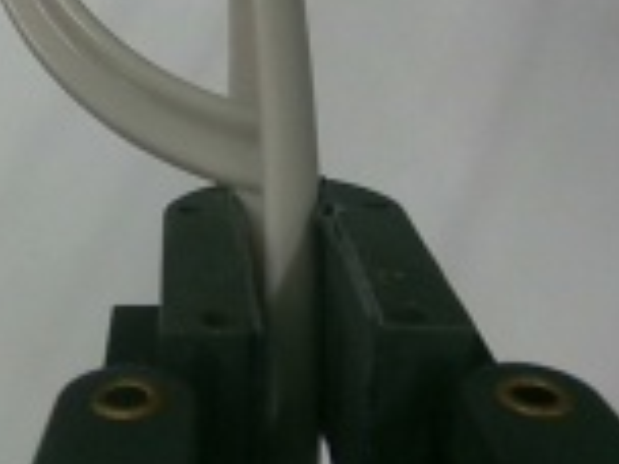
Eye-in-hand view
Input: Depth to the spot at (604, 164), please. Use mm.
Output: 372 millimetres.
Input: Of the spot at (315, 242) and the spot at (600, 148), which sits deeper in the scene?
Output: The spot at (600, 148).
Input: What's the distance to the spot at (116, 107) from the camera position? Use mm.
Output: 89 millimetres.
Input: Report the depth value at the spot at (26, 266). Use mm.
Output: 368 millimetres.
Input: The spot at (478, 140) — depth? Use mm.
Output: 379 millimetres.
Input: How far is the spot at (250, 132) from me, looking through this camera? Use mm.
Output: 87 millimetres.
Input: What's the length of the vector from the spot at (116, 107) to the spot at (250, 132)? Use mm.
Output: 15 millimetres.
